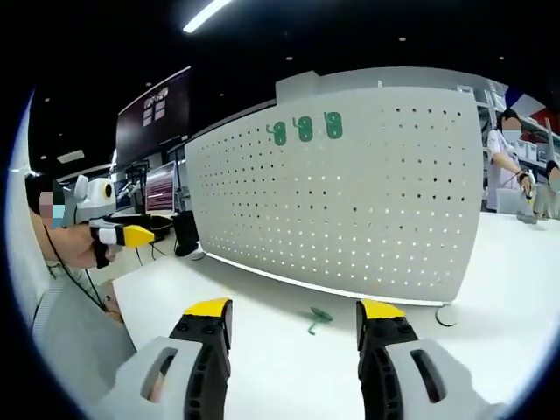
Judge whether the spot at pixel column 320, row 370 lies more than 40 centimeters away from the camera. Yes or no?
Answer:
no
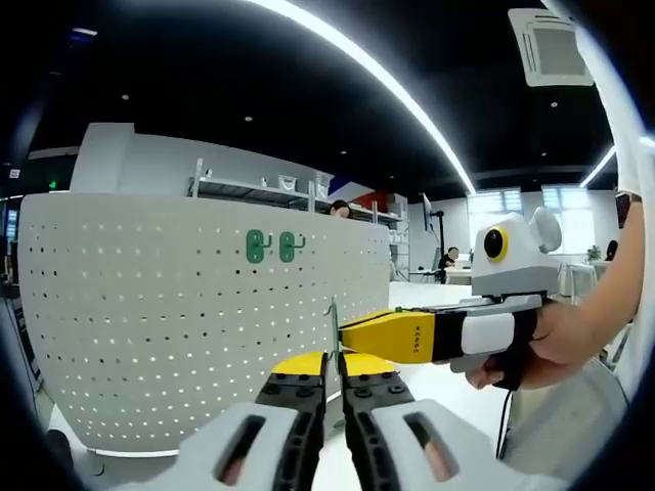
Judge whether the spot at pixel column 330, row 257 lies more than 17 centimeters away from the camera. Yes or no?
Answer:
yes
